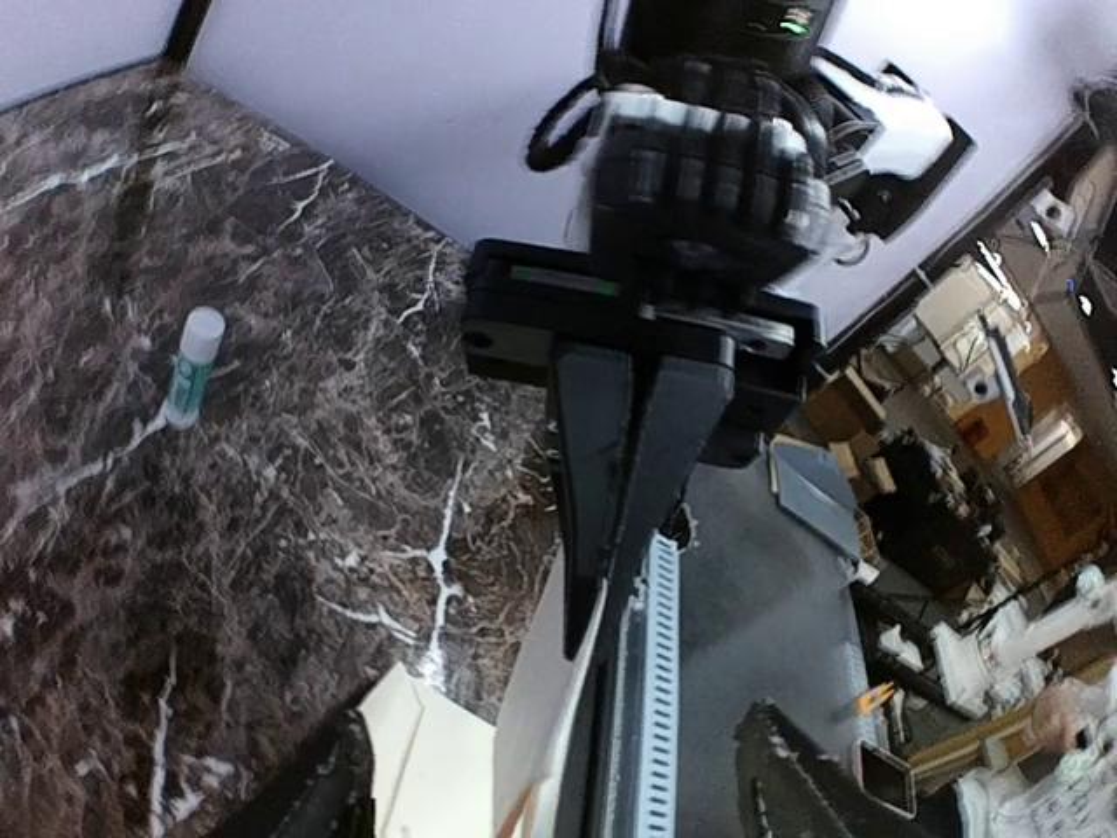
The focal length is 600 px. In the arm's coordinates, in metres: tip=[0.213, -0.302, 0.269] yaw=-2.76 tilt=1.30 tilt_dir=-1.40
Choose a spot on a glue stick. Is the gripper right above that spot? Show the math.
Glue stick: at (203, 330)
Spot straight below the gripper: (258, 823)
Gap right in the picture ≈ -0.120 m
Gap up in the picture ≈ 0.223 m
Picture right, in the arm's axes = (cos(yaw), sin(yaw)) = (cos(-2.76), sin(-2.76)) = (-0.928, -0.372)
Picture up, in the arm's axes = (-sin(yaw), cos(yaw)) = (0.372, -0.928)
Move = gap right · picture right + gap up · picture up = -0.120 · (-0.928, -0.372) + 0.223 · (0.372, -0.928) = (0.194, -0.162) m
Target = tip + move = (0.213, -0.302) + (0.194, -0.162) = (0.407, -0.464) m
Distance to move = √(0.194² + (-0.162)²) = 0.253 m
Lined up (within 0.02 m)? 0.253 ≥ 0.02, so no
